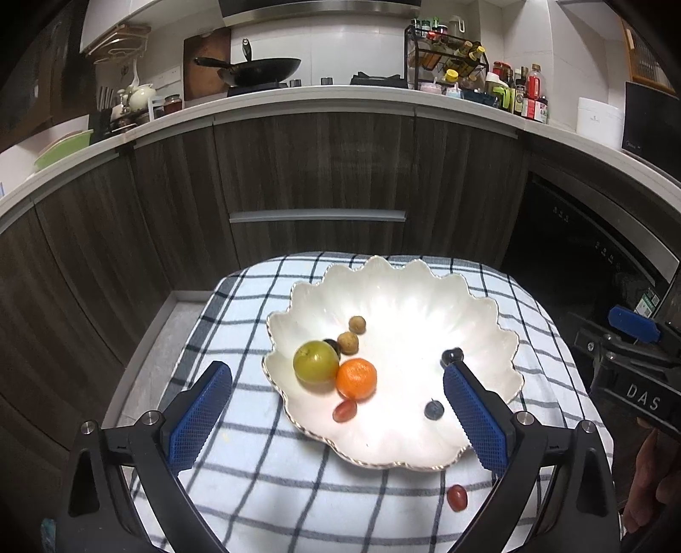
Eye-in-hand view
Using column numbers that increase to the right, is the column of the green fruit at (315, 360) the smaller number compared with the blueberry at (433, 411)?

Yes

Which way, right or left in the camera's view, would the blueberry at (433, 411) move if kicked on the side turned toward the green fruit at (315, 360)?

Right

